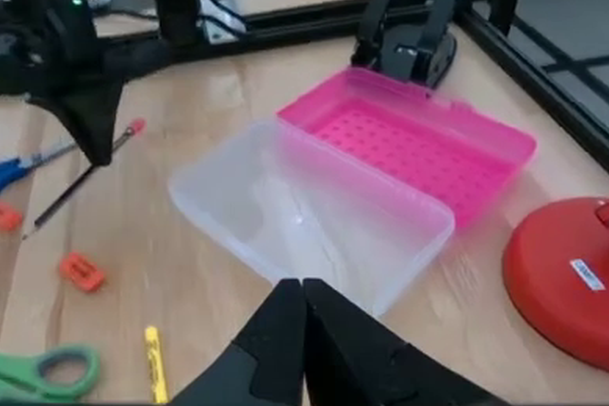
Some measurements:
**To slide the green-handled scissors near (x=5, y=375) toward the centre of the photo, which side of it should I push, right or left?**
left

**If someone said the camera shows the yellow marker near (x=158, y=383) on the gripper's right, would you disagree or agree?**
disagree

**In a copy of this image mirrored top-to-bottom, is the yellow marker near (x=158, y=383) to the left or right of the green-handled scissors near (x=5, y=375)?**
right

